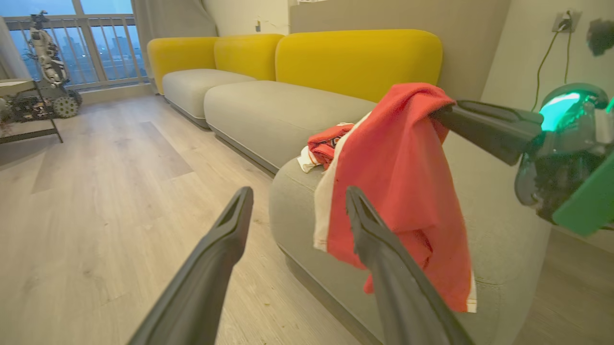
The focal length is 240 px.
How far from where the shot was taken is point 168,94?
7.624ft

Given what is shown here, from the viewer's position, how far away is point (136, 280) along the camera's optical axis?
0.692 m

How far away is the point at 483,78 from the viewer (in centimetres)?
108.6

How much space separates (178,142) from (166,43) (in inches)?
54.66

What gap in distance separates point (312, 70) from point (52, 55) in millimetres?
2634

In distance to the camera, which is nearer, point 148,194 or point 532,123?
point 532,123

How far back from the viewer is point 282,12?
203.4cm

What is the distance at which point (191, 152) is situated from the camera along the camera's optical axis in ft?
4.921

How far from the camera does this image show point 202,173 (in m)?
1.264

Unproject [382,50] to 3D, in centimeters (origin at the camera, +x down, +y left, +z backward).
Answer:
(-56.4, -38.4, -114.2)

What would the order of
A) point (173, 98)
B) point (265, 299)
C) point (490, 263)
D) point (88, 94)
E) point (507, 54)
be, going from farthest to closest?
point (88, 94), point (173, 98), point (507, 54), point (265, 299), point (490, 263)

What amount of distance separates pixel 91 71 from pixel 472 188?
4026 millimetres

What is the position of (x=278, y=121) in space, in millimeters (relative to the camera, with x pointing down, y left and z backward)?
(-185, 110, -1004)

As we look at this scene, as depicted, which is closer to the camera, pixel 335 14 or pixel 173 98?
pixel 335 14

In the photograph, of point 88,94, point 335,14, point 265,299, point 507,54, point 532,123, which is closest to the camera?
point 532,123

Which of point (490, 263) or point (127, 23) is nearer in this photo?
point (490, 263)

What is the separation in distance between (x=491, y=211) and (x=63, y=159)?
2112 millimetres

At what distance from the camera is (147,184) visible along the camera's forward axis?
116.4cm

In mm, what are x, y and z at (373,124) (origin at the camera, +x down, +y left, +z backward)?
(-33, -57, -194)

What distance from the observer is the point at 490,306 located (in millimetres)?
324

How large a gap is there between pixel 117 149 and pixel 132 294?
1.275 meters

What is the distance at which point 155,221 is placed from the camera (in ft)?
3.042

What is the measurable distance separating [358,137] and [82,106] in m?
3.649
